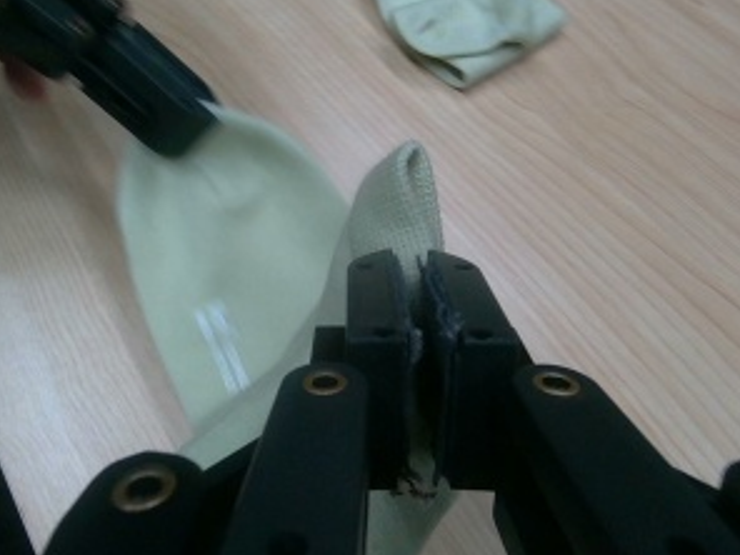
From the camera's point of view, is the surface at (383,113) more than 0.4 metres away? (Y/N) N
